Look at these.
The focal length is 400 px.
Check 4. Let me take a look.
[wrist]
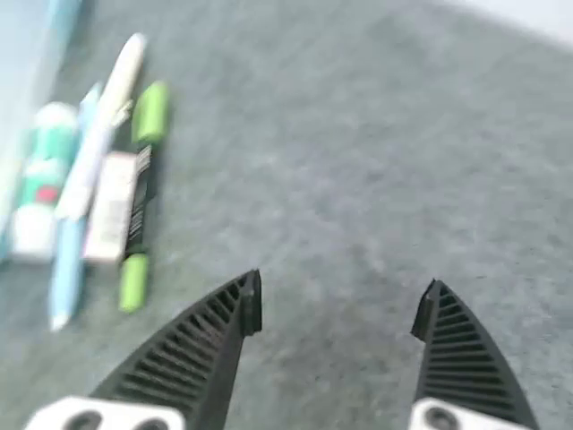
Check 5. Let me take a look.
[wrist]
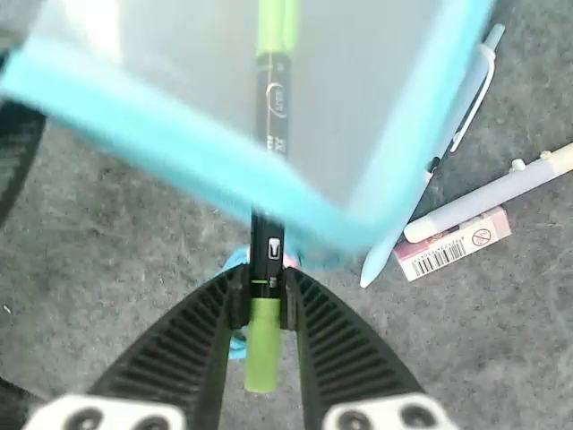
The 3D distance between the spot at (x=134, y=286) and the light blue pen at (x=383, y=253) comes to 14 cm.
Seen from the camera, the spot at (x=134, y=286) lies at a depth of 23 cm.
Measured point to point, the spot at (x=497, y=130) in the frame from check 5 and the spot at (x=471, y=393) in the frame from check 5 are 17 cm apart.
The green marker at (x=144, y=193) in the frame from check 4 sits 22 cm from the camera.
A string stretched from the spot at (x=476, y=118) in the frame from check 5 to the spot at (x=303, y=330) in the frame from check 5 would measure 16 cm.
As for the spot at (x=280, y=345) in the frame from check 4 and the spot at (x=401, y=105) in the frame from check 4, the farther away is the spot at (x=401, y=105) in the frame from check 4.
